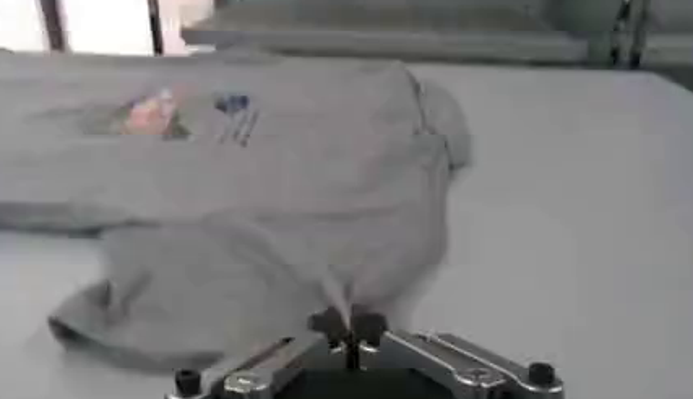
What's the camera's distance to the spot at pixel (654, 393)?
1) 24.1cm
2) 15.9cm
1) 24.1cm

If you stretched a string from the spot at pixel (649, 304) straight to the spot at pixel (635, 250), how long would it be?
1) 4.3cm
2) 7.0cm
2) 7.0cm

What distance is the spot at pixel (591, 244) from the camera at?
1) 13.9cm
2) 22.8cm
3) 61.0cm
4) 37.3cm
4) 37.3cm

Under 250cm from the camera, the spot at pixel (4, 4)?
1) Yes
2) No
1) Yes

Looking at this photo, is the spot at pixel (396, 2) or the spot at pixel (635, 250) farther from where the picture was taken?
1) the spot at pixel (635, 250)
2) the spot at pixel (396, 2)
2) the spot at pixel (396, 2)

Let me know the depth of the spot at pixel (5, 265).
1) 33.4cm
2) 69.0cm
1) 33.4cm

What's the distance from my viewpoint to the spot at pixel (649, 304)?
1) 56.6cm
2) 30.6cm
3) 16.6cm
2) 30.6cm

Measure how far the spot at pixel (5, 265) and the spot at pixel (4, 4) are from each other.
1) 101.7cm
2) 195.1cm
2) 195.1cm

